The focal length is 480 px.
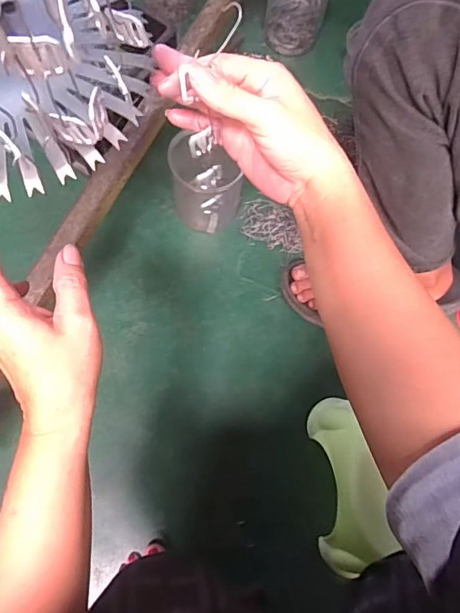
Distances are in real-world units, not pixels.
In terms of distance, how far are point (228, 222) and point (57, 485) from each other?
558 mm

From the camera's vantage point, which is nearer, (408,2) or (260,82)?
(260,82)

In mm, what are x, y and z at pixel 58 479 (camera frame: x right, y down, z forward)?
(-103, 104, 285)

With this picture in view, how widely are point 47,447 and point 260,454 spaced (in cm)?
44.3

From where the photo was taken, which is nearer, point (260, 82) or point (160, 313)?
point (260, 82)

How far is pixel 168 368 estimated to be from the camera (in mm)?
703

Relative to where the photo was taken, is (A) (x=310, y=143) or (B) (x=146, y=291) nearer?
(A) (x=310, y=143)

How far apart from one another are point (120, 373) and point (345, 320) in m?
0.449

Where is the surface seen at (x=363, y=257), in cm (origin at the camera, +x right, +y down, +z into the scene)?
(8.6, -3.2, 31.1)

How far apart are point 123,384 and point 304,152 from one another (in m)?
0.475

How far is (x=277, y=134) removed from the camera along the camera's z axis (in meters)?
0.304

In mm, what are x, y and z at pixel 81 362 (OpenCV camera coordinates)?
(-90, 34, 286)

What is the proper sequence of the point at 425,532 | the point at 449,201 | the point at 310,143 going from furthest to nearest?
1. the point at 449,201
2. the point at 310,143
3. the point at 425,532

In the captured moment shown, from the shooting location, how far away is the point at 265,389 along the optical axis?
27.68 inches

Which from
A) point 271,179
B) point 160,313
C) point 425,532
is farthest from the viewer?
point 160,313

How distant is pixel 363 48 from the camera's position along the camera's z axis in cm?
39.7

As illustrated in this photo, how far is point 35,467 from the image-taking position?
285 millimetres

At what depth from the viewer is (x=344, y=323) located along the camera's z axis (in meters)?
0.317

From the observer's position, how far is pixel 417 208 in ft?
1.670

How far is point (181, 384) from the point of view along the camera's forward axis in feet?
2.289

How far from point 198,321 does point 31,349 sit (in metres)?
0.463

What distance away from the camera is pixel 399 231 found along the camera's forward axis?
556 mm

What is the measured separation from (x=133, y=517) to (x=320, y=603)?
0.272 meters
